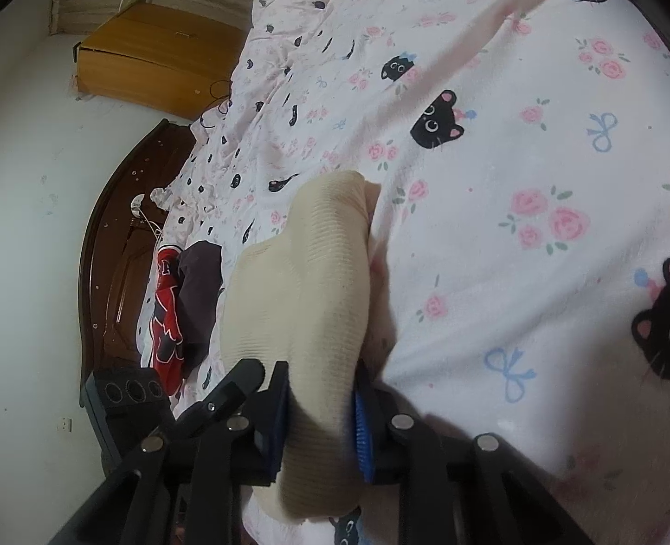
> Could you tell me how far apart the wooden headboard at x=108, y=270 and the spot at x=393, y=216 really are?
157.7 cm
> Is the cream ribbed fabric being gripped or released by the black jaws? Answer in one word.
Gripped
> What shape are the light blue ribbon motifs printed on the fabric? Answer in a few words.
Looped bows
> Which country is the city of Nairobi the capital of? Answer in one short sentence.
Nairobi is the capital of Kenya.
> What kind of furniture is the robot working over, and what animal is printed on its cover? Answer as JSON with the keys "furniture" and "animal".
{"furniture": "bed", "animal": "cat"}
